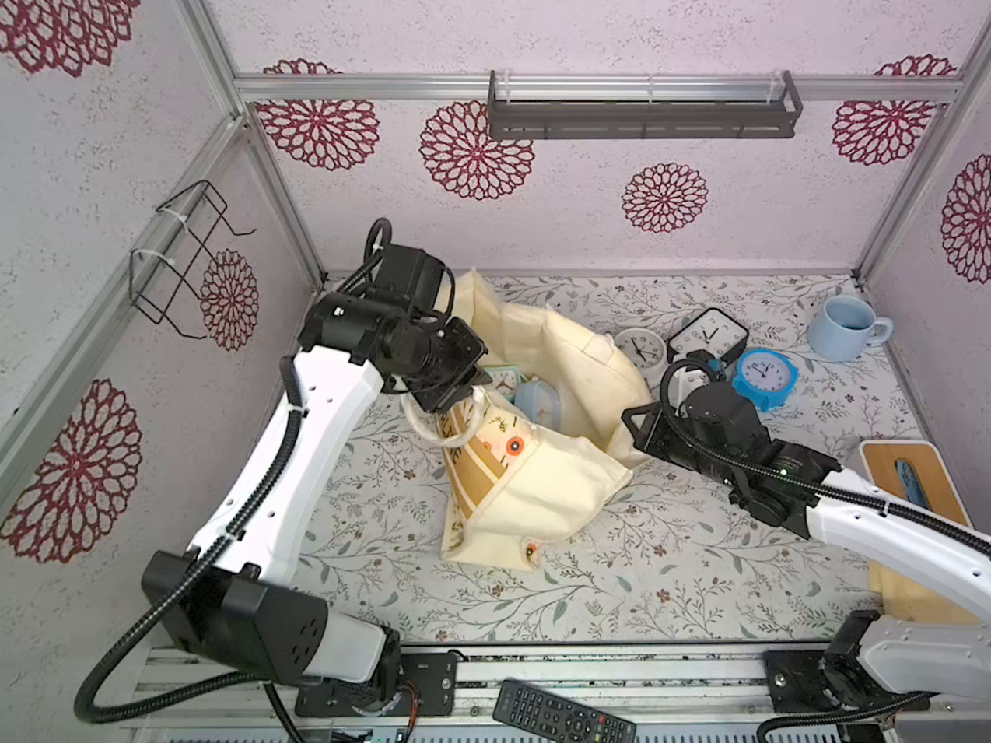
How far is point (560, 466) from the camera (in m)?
0.708
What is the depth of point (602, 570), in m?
0.849
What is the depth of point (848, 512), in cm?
52.6
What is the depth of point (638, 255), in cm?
125.8
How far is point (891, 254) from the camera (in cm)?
119.7
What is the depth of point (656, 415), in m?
0.692
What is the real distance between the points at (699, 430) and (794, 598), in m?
0.396
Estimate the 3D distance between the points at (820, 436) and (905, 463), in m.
0.131
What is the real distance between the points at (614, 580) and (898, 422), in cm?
57.0
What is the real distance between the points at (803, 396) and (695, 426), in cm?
52.3
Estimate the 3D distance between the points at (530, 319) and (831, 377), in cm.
60.4
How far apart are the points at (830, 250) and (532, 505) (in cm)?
88.1
